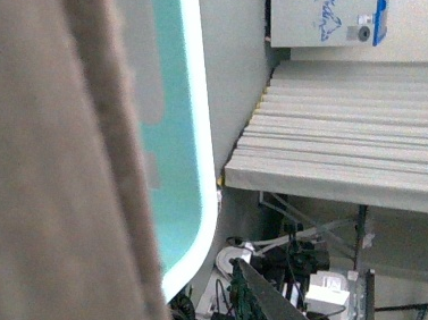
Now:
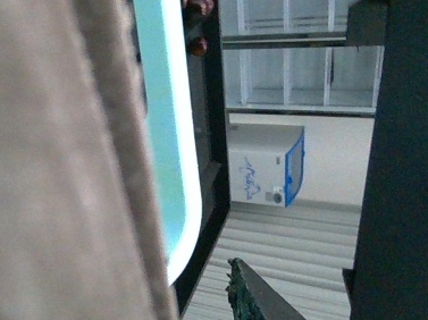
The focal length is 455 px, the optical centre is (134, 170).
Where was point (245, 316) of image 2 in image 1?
on the gripper
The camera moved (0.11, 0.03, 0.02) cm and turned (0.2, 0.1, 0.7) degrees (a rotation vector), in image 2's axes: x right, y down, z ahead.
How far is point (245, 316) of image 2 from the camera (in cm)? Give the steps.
Match in image 1: it moves with the camera, so can't triangulate
Depth by eye ≈ 8.9 cm
